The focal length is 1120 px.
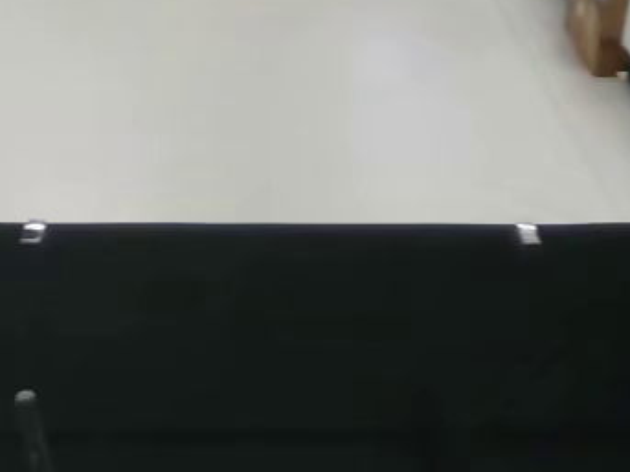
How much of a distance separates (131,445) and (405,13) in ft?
9.242

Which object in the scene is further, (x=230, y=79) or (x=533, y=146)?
(x=230, y=79)

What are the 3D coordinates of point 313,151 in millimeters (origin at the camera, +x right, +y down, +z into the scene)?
(-4, -196, 2627)

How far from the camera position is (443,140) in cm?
272.6

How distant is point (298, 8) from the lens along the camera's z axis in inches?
136.90

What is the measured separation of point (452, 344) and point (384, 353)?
64mm

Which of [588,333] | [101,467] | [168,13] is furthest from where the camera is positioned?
[168,13]

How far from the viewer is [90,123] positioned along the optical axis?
2681 mm

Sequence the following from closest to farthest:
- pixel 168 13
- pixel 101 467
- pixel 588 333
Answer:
pixel 101 467, pixel 588 333, pixel 168 13

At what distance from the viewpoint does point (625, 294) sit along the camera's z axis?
1.059 metres

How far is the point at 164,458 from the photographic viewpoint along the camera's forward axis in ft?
2.724

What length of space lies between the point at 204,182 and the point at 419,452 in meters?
1.669

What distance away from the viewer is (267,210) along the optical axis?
2.367 meters

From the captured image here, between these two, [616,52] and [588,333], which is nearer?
[588,333]

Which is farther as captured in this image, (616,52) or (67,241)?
(616,52)

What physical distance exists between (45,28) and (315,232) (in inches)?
88.69

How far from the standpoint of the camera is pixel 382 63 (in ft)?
10.261

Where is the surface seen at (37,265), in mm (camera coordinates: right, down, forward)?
(-259, 28, 1066)

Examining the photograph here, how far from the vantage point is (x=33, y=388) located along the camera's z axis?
0.901m

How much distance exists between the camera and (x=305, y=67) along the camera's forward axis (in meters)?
3.081

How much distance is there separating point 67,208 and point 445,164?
86.4 centimetres

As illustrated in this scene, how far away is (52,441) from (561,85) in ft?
8.039

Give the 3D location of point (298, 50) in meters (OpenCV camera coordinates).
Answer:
(-0.045, -0.516, 3.173)
